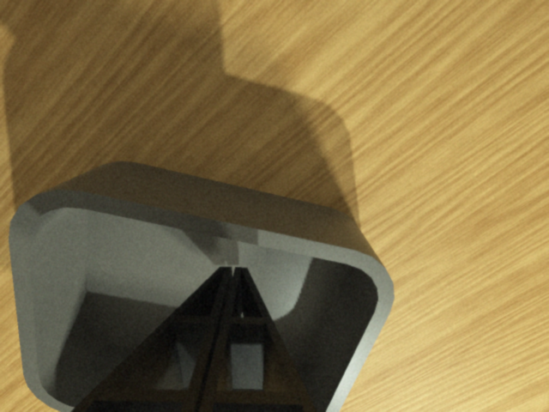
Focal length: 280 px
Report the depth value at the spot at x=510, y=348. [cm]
Approximately 11.7 cm.
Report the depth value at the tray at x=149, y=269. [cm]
Approximately 9.5 cm.
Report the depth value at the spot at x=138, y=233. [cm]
Approximately 9.0 cm.
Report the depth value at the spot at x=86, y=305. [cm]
Approximately 9.9 cm.
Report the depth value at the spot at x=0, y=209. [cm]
Approximately 8.9 cm.
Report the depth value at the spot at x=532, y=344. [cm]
Approximately 11.6 cm.
